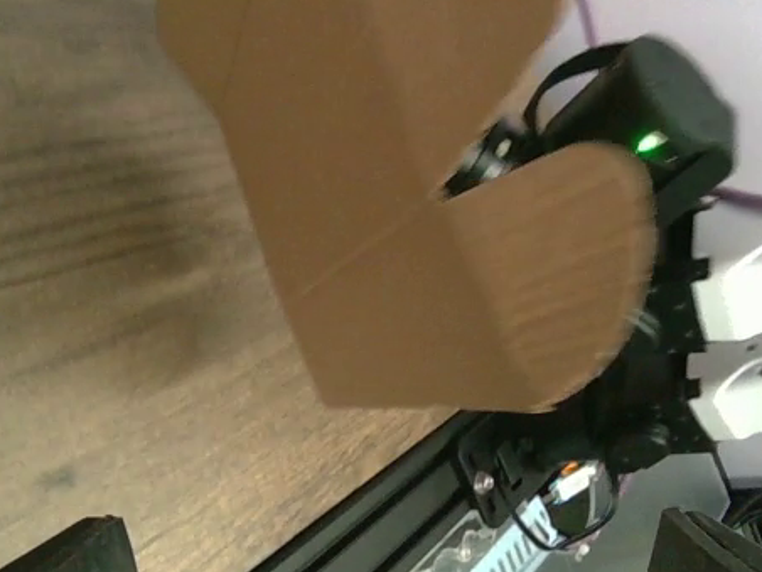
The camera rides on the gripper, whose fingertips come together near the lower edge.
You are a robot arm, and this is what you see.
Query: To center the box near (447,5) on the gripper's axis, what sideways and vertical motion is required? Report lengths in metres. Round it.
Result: The gripper should go 0.01m to the right and 0.07m up.
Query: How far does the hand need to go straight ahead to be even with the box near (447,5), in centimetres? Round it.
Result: About 7cm.
